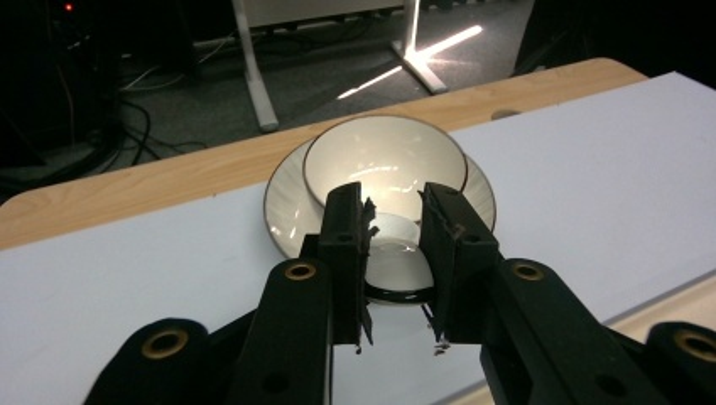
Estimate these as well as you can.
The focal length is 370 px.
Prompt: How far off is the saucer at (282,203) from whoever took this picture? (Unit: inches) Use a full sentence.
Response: The z-distance from the camera to the saucer at (282,203) is 11.6in.

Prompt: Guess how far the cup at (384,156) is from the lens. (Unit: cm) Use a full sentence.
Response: In camera coordinates, the cup at (384,156) has a depth of 29.9cm.

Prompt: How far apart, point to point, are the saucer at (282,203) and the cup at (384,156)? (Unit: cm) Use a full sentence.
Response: The distance of the saucer at (282,203) from the cup at (384,156) is about 9.0cm.

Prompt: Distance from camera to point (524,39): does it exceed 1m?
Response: yep

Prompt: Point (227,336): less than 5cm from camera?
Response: nope

